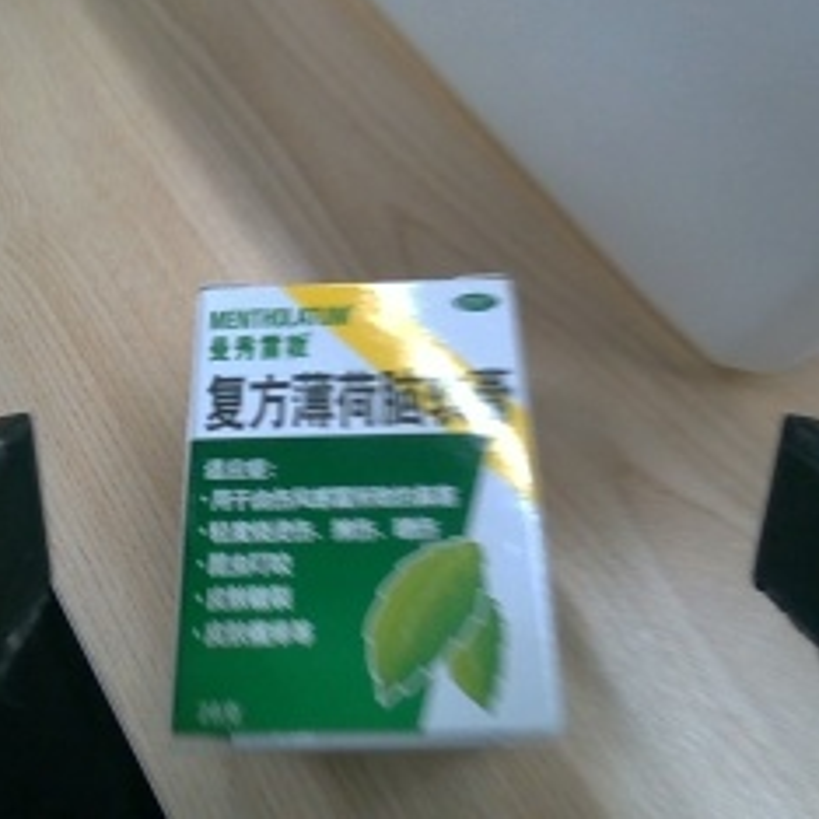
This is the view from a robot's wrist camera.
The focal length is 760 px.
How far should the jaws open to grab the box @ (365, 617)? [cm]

4.6 centimeters

